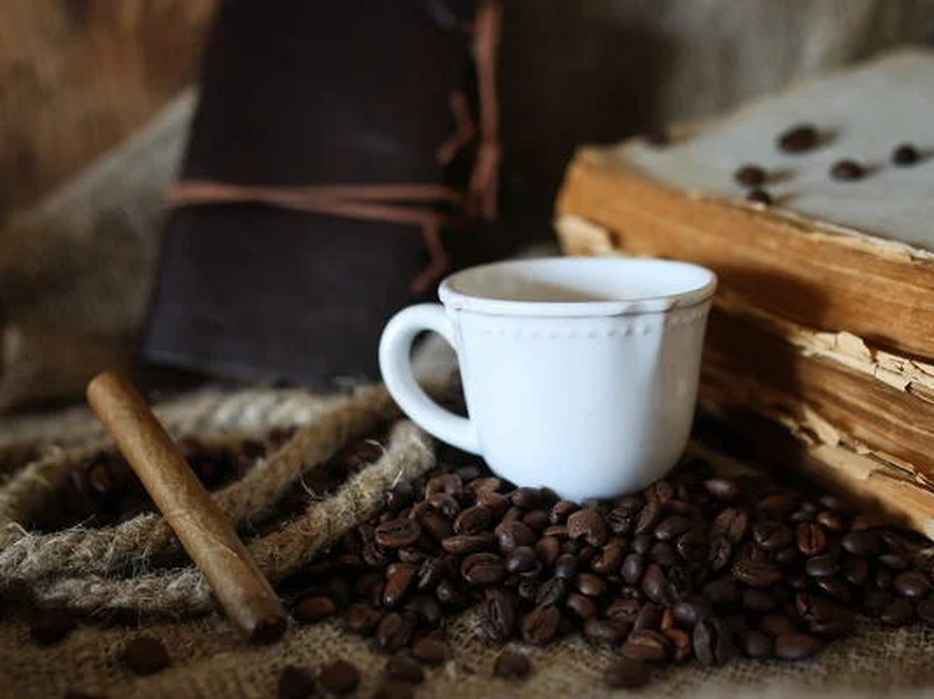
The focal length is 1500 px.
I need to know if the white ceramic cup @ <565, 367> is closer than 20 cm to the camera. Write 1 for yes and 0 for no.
0

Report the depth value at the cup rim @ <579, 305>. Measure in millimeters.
Roughly 393 mm.

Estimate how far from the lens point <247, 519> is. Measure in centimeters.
42.5 cm from the camera.

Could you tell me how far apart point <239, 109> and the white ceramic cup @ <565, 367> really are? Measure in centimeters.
About 23.5 cm apart.

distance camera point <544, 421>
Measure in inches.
Looks like 16.2 in.

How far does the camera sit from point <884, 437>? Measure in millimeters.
I'd say 433 mm.

